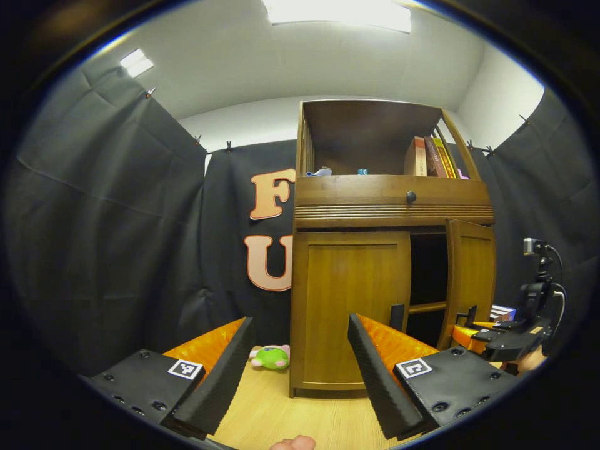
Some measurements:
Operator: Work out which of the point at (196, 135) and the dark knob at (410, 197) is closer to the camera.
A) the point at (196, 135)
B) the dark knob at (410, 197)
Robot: B) the dark knob at (410, 197)
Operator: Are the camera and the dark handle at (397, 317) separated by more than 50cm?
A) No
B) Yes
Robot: A) No
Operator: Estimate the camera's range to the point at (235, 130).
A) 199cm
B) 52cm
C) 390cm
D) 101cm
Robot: A) 199cm
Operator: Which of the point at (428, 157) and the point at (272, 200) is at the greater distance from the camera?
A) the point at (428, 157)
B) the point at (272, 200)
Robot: B) the point at (272, 200)
